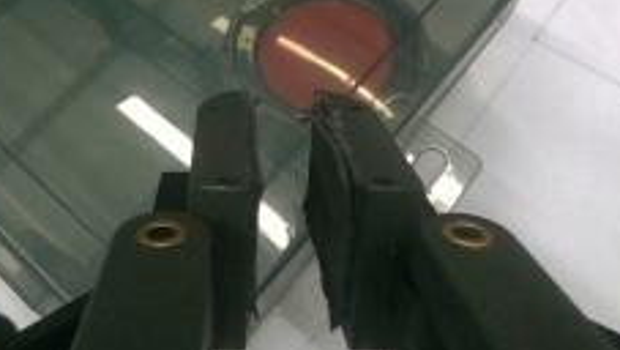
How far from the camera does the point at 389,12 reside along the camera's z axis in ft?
0.595

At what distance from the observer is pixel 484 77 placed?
0.625ft

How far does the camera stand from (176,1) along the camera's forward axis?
0.199 metres

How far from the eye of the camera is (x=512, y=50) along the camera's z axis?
194 mm

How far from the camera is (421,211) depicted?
81 mm

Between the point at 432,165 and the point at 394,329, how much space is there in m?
0.060

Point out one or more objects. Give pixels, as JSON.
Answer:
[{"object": "black ring", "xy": [326, 53]}]

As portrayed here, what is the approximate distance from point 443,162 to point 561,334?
3.15 inches

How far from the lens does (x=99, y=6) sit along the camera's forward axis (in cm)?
19.9

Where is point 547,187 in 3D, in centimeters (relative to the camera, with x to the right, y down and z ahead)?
(6.6, 0.3, 17.9)

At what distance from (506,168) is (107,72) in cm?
12.8

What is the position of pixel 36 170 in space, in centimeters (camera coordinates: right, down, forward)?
(-8.6, -0.1, 17.8)

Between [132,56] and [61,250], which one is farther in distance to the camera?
[132,56]

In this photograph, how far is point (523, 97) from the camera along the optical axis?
0.188m

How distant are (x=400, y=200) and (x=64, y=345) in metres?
0.045

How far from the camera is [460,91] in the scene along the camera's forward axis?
0.189 m

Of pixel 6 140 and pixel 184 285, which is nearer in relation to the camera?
pixel 184 285

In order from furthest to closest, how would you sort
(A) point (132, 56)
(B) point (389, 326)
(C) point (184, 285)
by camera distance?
(A) point (132, 56) > (B) point (389, 326) > (C) point (184, 285)
